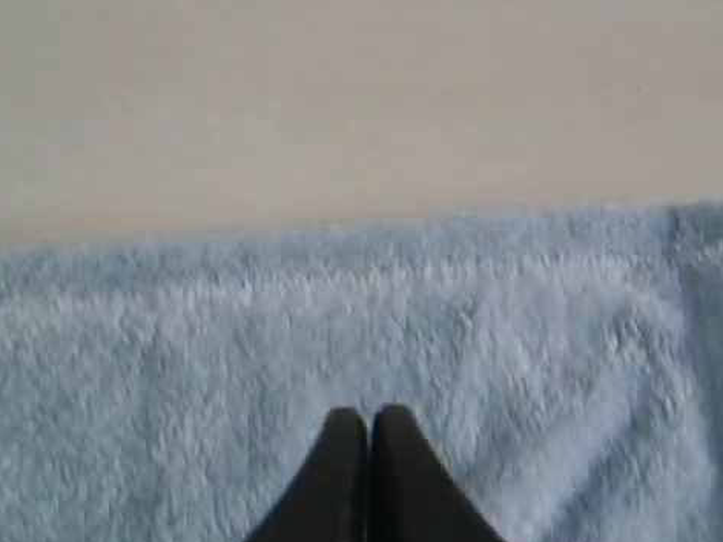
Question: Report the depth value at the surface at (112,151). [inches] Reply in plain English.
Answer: Seen from the camera, the surface at (112,151) lies at a depth of 9.9 in.

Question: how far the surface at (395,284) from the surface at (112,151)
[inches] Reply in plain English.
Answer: The vector from the surface at (395,284) to the surface at (112,151) has a length of 4.1 in.

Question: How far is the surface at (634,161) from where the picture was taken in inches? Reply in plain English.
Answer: Seen from the camera, the surface at (634,161) lies at a depth of 10.0 in.

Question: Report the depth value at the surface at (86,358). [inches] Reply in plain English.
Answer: The camera sees the surface at (86,358) at a depth of 8.7 in.

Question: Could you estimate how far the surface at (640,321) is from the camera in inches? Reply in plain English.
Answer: From the viewpoint of this photo, the surface at (640,321) is 9.0 in away.

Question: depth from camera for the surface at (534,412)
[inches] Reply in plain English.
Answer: The surface at (534,412) appears at a camera distance of 8.5 in.

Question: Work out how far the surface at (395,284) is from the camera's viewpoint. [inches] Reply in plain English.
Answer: The estimated depth of the surface at (395,284) from the camera is 9.2 in.

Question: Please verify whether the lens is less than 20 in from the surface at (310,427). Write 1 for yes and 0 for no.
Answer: 1

